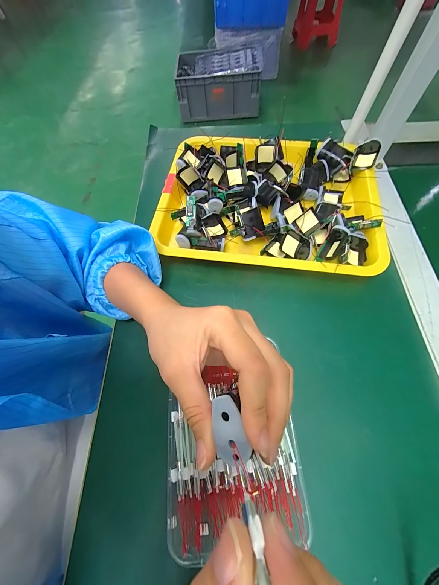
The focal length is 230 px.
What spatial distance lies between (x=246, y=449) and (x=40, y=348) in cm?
19.1

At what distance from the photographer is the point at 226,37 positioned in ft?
5.798

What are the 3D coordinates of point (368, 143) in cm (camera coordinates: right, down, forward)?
(23.9, -23.9, 36.8)

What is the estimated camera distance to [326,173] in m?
0.391

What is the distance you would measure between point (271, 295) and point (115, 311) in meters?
0.206

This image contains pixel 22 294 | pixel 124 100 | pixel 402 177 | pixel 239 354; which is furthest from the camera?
pixel 124 100

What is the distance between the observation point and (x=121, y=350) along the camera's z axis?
11.96 inches

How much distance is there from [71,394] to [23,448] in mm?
56

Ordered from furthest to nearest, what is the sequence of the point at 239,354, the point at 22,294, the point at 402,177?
the point at 402,177, the point at 22,294, the point at 239,354

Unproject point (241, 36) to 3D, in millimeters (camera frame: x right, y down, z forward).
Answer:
(163, -1927, 1727)

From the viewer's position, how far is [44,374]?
0.712ft

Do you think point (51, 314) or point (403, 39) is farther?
point (403, 39)

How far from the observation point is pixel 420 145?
46.5cm

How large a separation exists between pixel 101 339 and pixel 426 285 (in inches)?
17.41

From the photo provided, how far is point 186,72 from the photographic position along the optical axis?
1739 millimetres

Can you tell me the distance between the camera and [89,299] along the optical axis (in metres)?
0.272

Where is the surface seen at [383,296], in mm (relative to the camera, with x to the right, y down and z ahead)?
(224, 5, 314)

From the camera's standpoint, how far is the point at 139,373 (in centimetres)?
29.5

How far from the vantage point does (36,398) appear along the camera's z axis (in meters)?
0.184

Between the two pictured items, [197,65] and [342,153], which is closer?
[342,153]

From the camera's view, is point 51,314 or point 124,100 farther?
point 124,100

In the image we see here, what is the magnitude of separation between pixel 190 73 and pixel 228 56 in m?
0.308

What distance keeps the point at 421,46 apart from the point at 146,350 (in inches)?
21.38
